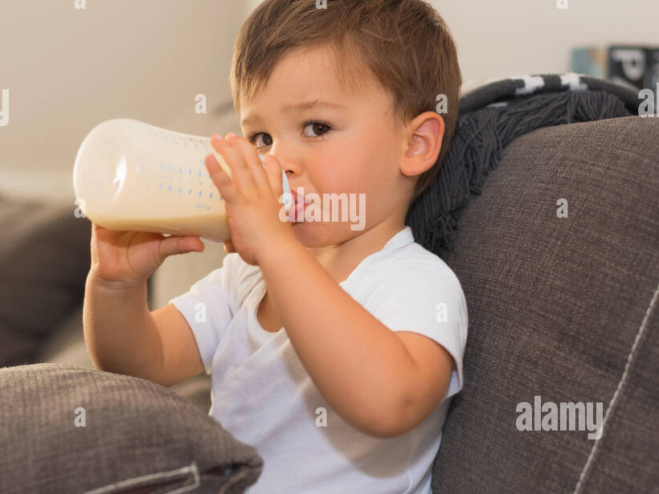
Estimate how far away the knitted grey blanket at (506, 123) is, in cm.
100.4
